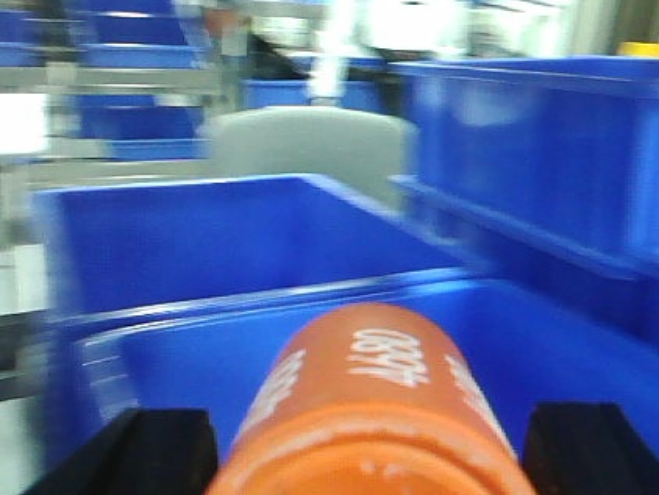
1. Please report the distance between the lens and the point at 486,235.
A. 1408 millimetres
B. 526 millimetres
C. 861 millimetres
C.
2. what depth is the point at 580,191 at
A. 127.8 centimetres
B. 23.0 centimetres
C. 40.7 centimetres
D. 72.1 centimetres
D.
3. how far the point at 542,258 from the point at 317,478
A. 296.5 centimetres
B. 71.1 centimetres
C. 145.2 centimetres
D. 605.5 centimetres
B.
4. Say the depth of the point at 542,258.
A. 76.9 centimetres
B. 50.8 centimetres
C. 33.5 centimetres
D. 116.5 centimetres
A.
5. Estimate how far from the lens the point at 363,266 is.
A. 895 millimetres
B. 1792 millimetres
A.
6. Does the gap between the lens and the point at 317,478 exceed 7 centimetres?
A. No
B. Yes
B.
